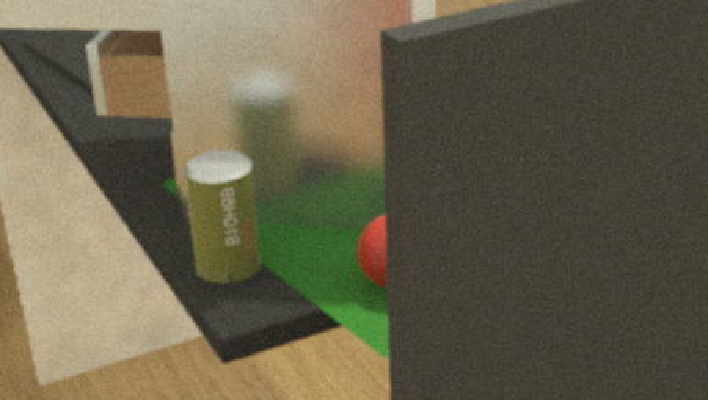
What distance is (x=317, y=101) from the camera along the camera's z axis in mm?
1162

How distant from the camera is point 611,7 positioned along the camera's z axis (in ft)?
2.03

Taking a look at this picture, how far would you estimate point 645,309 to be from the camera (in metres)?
0.74

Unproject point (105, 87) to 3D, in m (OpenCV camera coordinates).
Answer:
(-0.267, -0.122, 1.221)

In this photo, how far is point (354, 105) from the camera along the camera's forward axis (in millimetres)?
1158

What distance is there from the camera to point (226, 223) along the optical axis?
1102 mm

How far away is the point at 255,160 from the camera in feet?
3.96

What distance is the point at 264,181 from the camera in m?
1.22

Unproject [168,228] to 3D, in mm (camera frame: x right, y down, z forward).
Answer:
(-203, 31, 1246)

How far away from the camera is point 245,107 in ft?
3.87

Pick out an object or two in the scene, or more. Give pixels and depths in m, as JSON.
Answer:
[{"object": "can", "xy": [223, 217], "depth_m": 1.098}]
